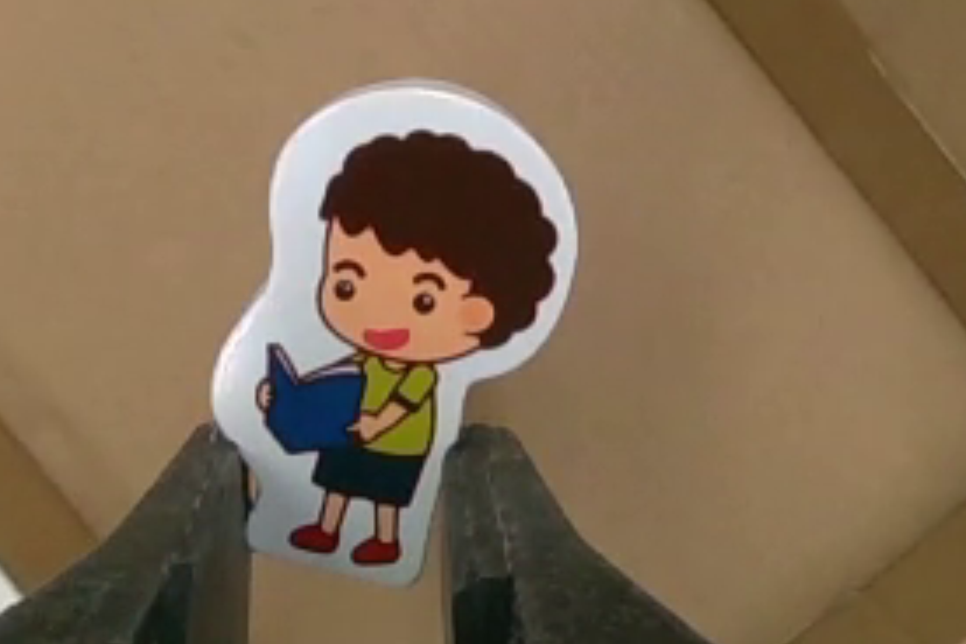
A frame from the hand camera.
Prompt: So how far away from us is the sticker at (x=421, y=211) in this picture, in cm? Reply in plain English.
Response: The depth is 13.1 centimetres.

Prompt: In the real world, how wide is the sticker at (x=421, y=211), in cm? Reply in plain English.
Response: About 2.6 centimetres.

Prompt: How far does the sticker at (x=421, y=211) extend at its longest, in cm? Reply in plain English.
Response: Around 4.9 centimetres, longest side.

